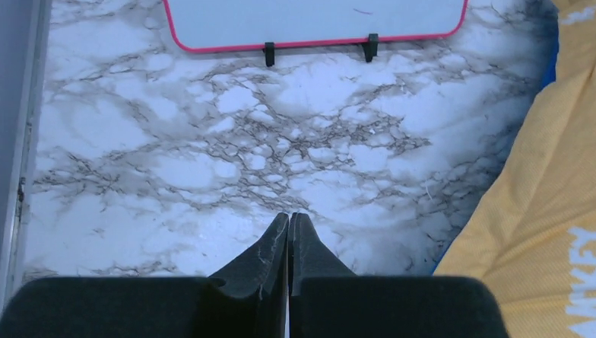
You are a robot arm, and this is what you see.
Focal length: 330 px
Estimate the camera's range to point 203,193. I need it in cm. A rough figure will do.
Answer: 44 cm
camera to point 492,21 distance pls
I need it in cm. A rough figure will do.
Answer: 54 cm
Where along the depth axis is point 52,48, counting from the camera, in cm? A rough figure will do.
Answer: 48 cm
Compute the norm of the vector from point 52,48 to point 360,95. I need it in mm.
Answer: 451 mm
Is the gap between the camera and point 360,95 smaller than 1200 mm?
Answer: yes
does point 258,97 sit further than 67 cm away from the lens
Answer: no
